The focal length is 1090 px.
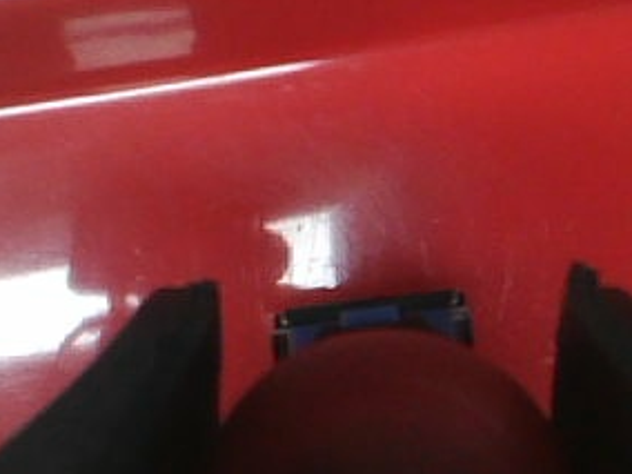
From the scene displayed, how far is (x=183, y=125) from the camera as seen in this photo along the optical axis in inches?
7.92

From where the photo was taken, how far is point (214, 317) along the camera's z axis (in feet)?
0.385

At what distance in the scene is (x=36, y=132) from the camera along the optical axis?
0.650ft

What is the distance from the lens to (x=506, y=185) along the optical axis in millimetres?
209

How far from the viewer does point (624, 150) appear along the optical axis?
21.5cm

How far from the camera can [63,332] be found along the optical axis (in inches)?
7.80

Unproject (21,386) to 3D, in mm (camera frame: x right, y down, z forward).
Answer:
(-51, 25, 197)

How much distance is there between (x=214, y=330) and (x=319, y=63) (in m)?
0.097

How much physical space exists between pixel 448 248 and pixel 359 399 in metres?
0.100

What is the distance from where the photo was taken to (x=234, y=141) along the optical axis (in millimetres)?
202

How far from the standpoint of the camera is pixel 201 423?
11.3 centimetres

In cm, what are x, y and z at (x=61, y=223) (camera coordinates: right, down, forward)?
(-4.5, -0.3, 19.9)

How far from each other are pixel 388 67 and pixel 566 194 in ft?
0.141

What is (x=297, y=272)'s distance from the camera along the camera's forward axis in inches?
7.99

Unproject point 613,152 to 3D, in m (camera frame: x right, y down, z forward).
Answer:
(0.059, -0.017, 0.214)

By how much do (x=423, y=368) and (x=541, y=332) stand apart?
0.101 m

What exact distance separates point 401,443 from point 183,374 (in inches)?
0.86
